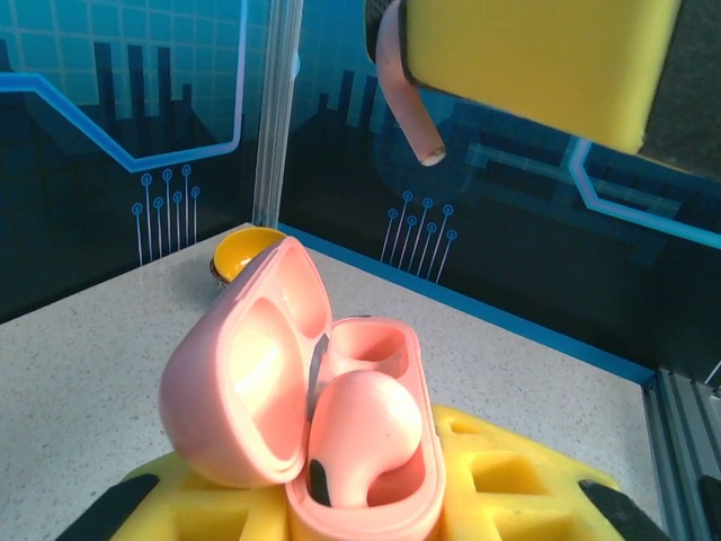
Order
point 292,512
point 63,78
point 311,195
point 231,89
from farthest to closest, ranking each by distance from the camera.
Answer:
point 311,195 > point 231,89 > point 63,78 > point 292,512

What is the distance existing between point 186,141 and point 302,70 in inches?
9.49

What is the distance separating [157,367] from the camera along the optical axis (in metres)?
0.478

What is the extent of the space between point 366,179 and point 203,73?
0.998ft

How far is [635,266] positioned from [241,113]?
66.0 centimetres

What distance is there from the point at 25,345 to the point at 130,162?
254mm

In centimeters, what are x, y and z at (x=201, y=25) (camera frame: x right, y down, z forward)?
(-21.9, -33.6, 59.8)

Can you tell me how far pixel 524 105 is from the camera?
0.069m

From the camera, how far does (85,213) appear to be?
54.3cm

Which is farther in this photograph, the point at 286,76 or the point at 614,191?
the point at 286,76

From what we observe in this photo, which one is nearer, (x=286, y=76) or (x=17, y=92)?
(x=17, y=92)

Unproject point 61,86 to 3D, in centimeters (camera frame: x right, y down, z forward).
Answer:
(-32.2, -19.7, 46.7)

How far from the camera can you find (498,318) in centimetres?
72.3

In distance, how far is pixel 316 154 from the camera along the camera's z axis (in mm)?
798

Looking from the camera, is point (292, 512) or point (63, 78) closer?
point (292, 512)

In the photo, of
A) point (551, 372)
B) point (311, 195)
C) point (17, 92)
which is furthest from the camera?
point (311, 195)

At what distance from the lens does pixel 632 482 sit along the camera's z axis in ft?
1.508

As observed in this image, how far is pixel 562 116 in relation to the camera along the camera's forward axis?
68 mm

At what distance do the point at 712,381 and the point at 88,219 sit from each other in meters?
0.896

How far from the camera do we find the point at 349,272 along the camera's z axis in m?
0.746

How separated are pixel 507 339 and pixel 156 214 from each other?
21.87 inches

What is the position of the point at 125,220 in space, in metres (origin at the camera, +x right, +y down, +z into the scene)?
(-0.324, -0.068, 0.601)

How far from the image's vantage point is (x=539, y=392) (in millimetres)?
562
